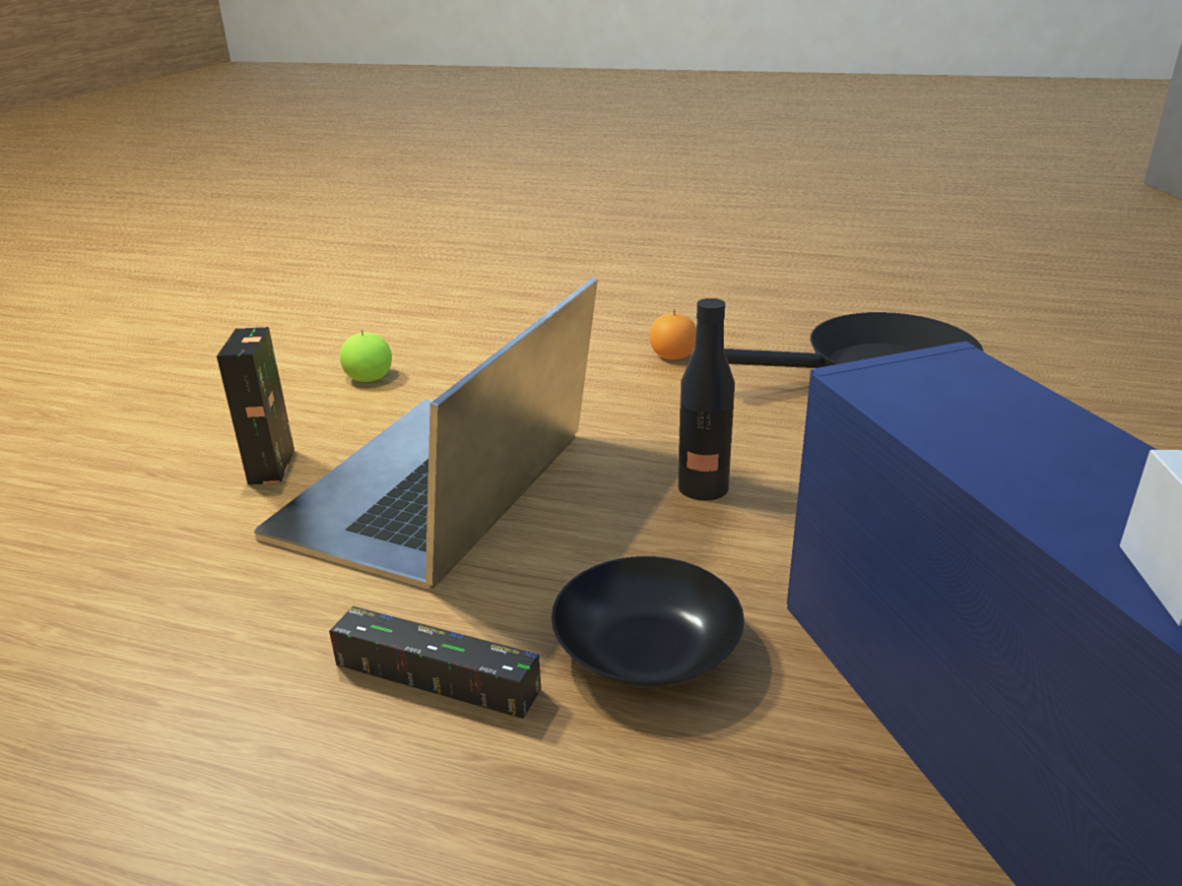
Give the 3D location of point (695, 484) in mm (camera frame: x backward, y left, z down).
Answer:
(-1066, -121, 48)

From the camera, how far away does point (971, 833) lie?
68.1 centimetres

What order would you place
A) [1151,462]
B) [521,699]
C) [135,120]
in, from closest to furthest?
1. [1151,462]
2. [521,699]
3. [135,120]

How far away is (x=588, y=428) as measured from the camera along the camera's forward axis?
1.23m

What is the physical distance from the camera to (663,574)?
2.993 ft

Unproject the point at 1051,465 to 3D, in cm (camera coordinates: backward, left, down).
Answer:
(-64.4, -32.0, 1.5)

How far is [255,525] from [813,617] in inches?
24.44

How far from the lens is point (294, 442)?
121.7 centimetres

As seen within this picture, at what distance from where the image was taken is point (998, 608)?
60.8cm

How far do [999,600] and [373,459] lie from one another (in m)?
0.77

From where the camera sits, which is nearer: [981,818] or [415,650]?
[981,818]

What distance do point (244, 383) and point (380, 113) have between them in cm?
249.5

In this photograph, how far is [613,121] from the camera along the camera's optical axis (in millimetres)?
3052

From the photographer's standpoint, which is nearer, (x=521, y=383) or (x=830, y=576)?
(x=830, y=576)

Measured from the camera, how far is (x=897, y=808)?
0.70m

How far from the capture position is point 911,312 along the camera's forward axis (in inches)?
61.28

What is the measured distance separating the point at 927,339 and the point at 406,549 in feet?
2.86
